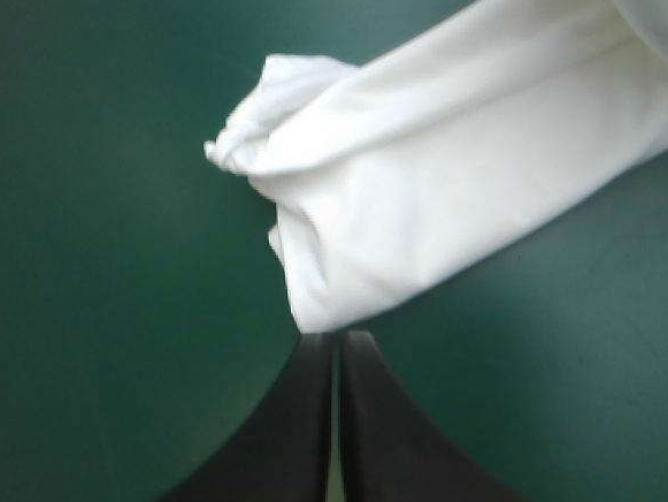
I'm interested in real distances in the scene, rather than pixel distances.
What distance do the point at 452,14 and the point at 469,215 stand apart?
0.413 feet

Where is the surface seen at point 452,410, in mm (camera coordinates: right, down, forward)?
(68, 92, 335)

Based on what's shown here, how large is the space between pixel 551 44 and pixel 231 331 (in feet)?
0.858

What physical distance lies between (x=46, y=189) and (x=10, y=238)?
0.154ft

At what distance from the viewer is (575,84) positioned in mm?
322

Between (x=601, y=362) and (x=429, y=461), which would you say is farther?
(x=601, y=362)

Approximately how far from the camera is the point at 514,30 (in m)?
0.332

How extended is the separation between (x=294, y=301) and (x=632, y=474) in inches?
8.08

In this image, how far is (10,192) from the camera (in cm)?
43.4

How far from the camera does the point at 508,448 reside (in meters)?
0.326

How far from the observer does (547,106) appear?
12.79 inches

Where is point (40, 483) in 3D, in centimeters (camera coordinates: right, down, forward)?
(-20.5, 16.2, 41.0)

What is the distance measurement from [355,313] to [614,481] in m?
0.163

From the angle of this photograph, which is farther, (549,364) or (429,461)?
(549,364)

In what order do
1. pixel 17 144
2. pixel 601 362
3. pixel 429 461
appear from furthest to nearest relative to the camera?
pixel 17 144, pixel 601 362, pixel 429 461

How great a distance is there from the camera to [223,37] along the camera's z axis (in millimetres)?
391

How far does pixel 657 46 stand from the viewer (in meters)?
0.305

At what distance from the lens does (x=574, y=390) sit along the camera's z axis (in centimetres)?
31.8

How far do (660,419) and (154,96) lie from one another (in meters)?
0.372

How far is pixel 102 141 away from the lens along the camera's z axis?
41.5cm

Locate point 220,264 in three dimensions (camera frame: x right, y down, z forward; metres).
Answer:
(-0.076, 0.009, 0.381)

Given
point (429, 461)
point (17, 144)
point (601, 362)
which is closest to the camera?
point (429, 461)
